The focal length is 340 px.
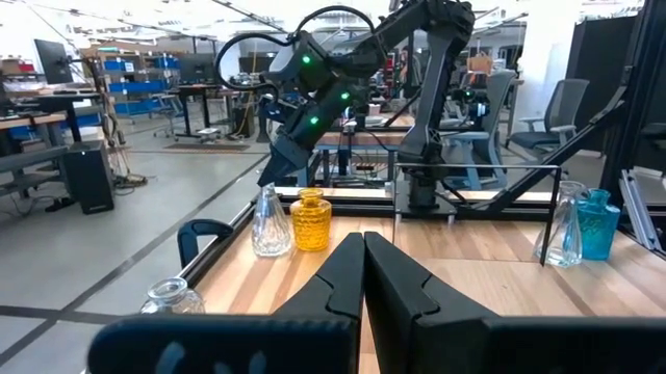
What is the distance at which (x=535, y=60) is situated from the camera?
4.216 m

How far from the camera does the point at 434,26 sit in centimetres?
61.6

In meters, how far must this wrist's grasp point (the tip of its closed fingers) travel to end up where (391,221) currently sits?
0.604

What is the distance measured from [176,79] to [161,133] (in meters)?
1.255

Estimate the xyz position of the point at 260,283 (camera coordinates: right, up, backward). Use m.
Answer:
(-0.111, -0.139, -0.503)

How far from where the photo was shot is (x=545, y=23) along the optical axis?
4.030 m

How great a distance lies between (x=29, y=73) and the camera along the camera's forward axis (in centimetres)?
374.7

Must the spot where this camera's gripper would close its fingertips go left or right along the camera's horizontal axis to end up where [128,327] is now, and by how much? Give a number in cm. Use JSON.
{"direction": "left", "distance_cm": 3.1}

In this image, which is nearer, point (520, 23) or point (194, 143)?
point (520, 23)

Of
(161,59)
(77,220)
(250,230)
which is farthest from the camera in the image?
(161,59)

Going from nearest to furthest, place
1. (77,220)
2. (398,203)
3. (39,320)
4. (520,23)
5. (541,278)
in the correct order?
(541,278) < (398,203) < (39,320) < (77,220) < (520,23)

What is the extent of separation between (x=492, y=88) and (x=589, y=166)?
107.04 inches

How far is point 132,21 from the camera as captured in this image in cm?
473.6

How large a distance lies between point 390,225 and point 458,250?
0.483 feet

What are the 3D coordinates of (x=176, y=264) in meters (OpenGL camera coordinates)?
(-1.056, -0.496, -2.230)

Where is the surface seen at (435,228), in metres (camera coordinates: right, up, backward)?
(0.200, -0.076, -0.672)

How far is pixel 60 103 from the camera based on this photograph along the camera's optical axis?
347.2 cm

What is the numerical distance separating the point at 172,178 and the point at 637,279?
14.111 feet

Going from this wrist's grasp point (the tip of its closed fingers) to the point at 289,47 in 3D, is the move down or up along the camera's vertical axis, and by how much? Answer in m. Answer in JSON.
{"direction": "up", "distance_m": 0.225}

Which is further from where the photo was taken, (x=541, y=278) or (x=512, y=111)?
(x=512, y=111)

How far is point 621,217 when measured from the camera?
63.4 centimetres

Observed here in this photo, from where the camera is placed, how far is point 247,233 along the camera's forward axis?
0.666 m

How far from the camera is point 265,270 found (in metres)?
0.538

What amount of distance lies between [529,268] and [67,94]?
14.913 feet

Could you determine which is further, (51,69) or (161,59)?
(161,59)

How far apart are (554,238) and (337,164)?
8.266ft

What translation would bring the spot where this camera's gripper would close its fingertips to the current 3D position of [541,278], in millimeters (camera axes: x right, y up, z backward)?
(252, -94, -314)
